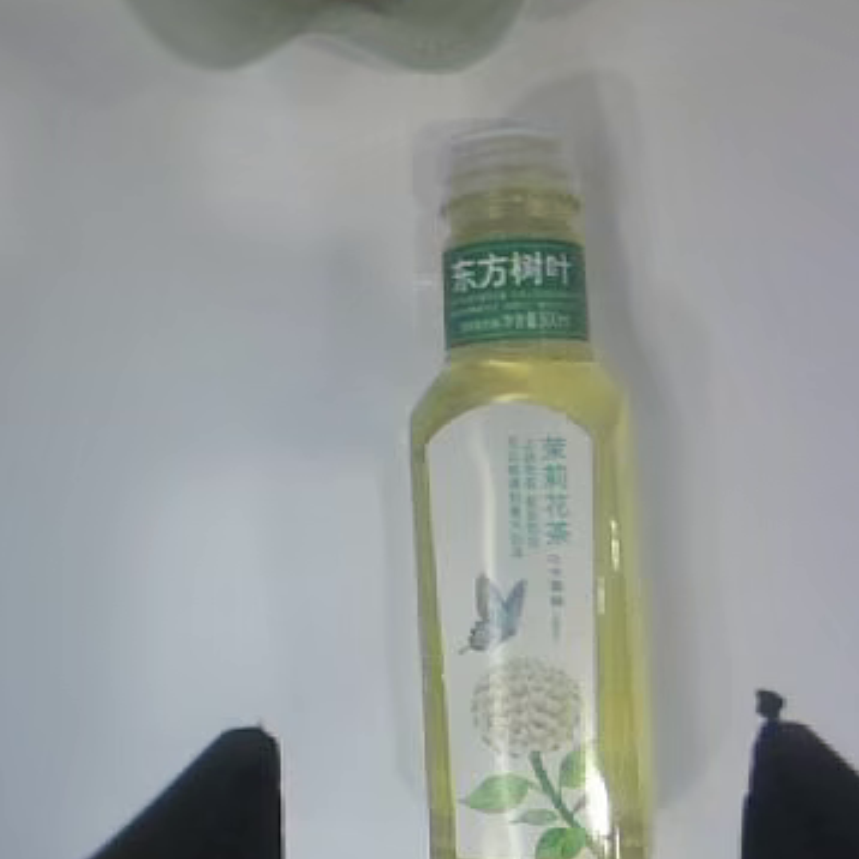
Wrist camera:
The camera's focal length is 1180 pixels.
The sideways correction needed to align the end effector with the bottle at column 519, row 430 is 4 millimeters to the right.
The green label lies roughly 218 millimeters from the fingertips.
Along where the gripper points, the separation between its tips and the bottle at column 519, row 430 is 193 millimeters.
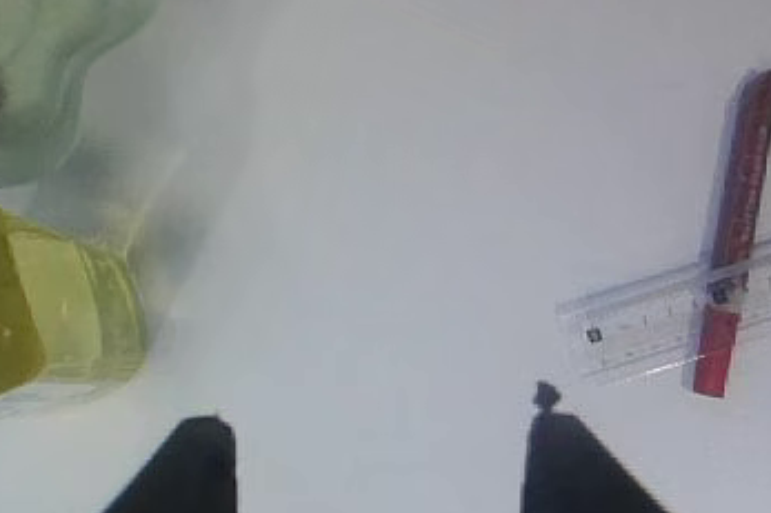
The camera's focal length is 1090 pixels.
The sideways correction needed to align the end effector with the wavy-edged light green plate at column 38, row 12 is 141 millimeters to the left.
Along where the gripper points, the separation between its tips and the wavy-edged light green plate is 364 millimeters.
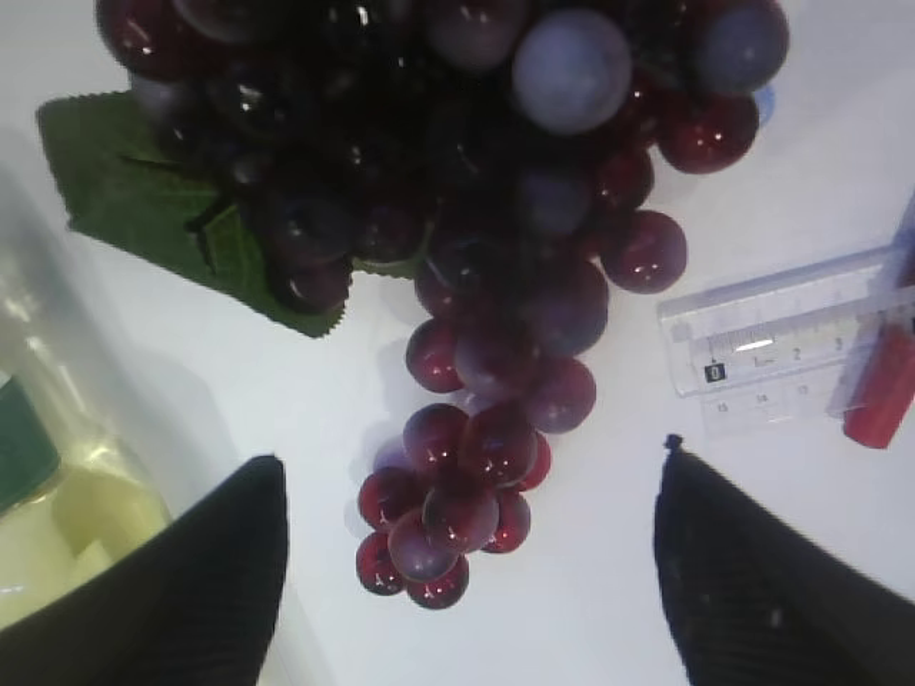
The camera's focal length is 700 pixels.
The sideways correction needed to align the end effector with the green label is 113 millimeters to the left.
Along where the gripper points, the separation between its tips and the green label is 56 millimeters.
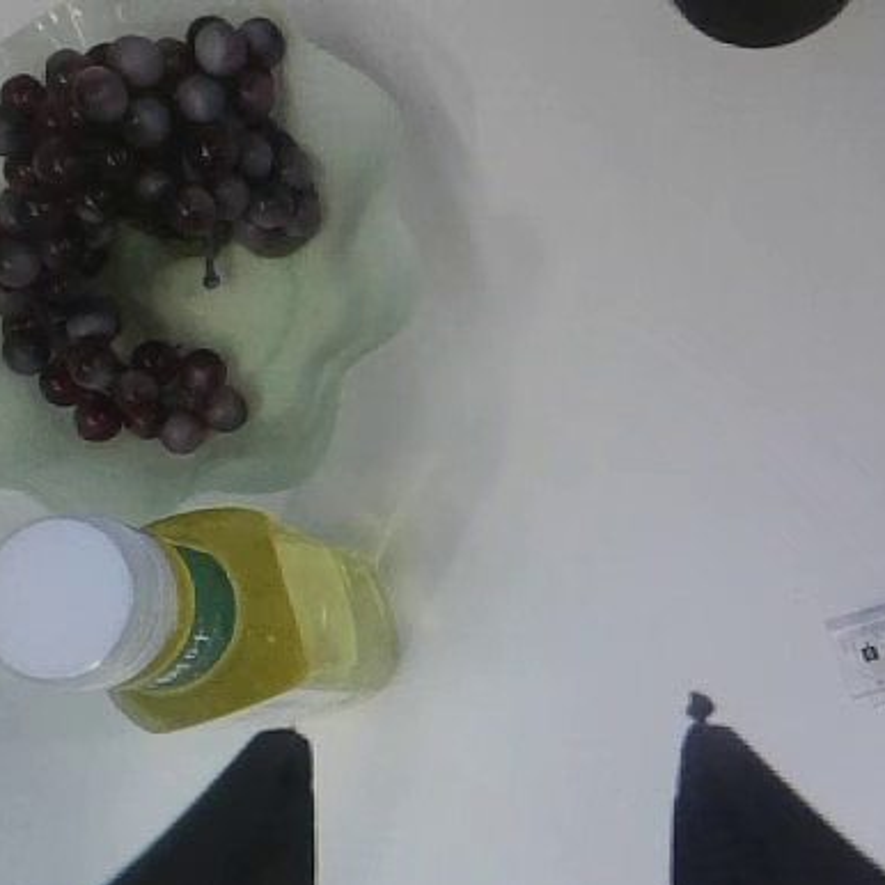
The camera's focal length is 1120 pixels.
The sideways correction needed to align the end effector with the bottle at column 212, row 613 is 72 millimeters to the left.
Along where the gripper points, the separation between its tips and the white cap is 131 millimeters.
